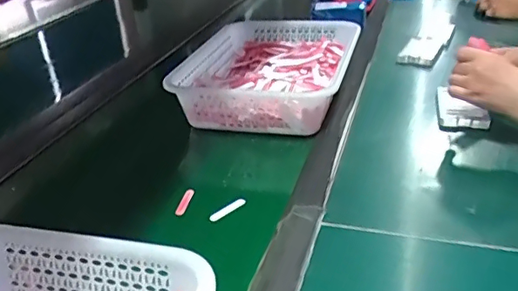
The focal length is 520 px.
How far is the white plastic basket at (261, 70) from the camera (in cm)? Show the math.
Edge pixels: (164, 77), (343, 77)
Physical size ≈ 31.0 cm
Size in the image = 343 - 164 = 179 px
Depth = focal length × physical size / size in the image = 520 × 31.0 / 179 = 90.1 cm
